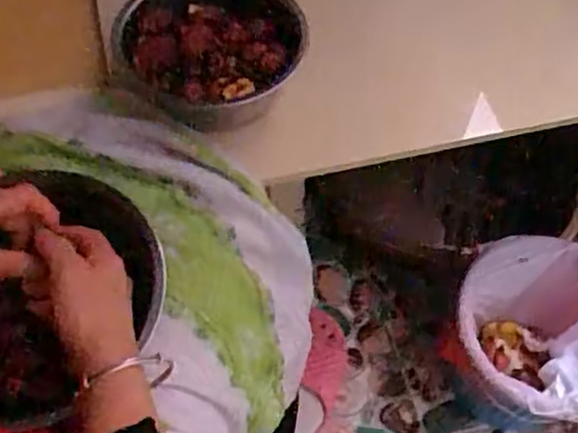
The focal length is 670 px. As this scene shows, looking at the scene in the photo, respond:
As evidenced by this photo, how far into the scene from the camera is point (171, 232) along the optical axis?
22.03 inches

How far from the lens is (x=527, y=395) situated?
685 mm

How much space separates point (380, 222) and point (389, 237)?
0.027 meters

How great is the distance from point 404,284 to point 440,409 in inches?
7.30

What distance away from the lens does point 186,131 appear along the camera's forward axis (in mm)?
598

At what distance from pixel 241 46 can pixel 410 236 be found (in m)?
0.457

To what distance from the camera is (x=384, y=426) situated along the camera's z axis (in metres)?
0.884

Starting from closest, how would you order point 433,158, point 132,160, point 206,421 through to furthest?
point 206,421
point 132,160
point 433,158

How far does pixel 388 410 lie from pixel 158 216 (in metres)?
0.489

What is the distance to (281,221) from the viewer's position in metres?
0.607

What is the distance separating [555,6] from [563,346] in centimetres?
74.6

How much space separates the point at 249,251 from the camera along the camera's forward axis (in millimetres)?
594

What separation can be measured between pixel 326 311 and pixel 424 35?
2.328ft

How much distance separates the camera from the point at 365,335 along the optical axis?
946 millimetres

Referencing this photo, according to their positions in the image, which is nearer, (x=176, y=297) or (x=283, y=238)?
(x=176, y=297)

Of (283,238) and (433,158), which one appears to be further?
(433,158)

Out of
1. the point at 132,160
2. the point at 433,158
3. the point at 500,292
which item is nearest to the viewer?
the point at 132,160

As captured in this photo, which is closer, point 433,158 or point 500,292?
point 500,292

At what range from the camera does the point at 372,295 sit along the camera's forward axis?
3.188 ft

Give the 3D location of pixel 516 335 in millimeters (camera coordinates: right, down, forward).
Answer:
(304, 159, 868)

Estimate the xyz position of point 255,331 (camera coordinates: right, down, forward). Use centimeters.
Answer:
(-2.8, 10.2, 59.7)

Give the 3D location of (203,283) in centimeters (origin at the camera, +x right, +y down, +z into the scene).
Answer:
(-6.7, 5.5, 55.0)

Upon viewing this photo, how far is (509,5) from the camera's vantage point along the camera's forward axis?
1302mm
